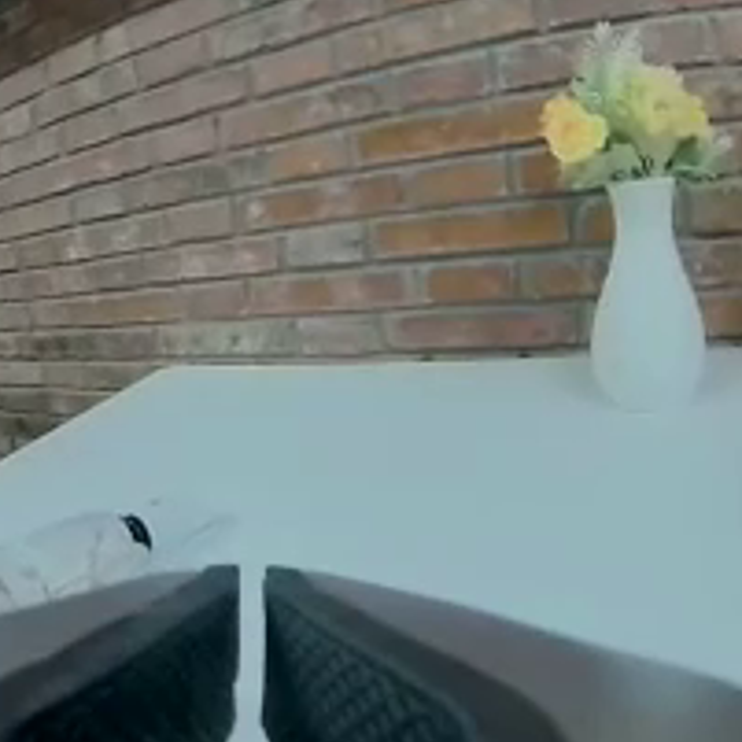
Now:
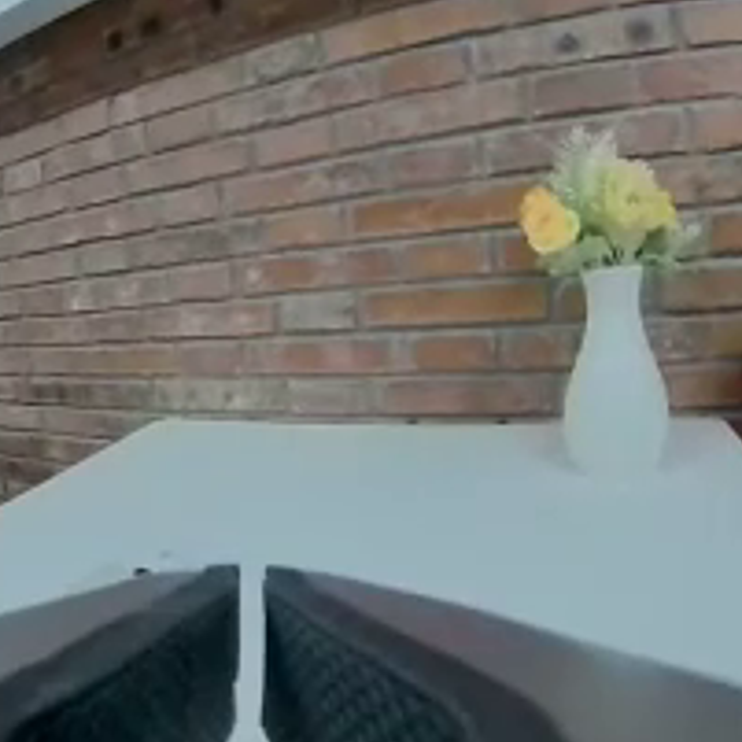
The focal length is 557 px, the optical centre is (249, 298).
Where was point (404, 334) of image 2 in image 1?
[417, 265]
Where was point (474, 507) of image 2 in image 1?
[498, 444]
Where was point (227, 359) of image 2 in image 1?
[231, 301]
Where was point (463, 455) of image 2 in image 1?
[483, 391]
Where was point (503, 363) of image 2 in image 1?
[524, 293]
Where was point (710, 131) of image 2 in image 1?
[737, 40]
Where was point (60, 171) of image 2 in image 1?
[50, 115]
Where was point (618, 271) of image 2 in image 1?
[648, 185]
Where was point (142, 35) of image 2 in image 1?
out of view
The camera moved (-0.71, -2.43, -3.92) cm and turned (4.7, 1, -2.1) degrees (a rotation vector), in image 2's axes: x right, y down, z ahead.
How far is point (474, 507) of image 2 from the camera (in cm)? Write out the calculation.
Match in image 1: (498, 444)
Lens distortion: too large to triangulate
Depth by eye ≈ 49.2 cm
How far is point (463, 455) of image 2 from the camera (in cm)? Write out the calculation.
Match in image 1: (483, 391)
Lens distortion: too large to triangulate
Depth by eye ≈ 60.5 cm
